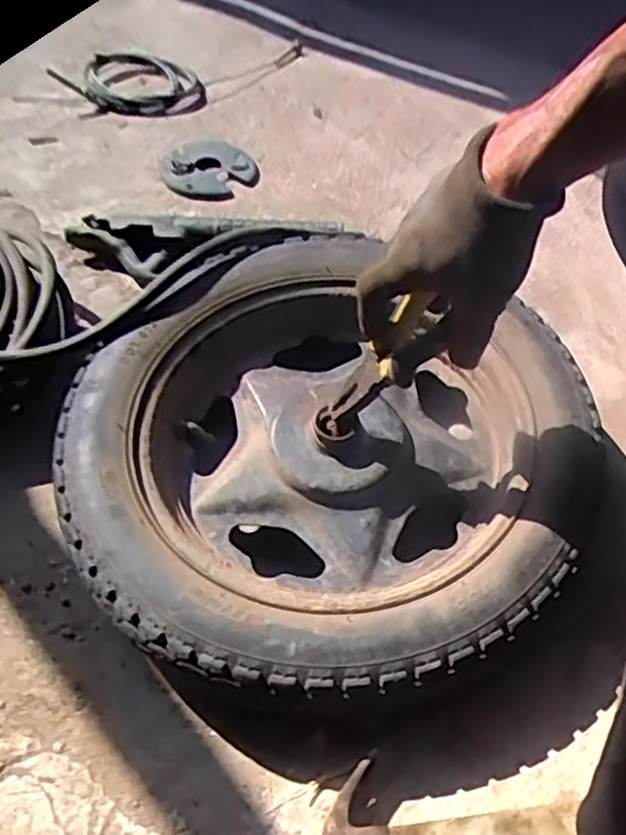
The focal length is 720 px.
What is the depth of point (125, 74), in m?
0.992
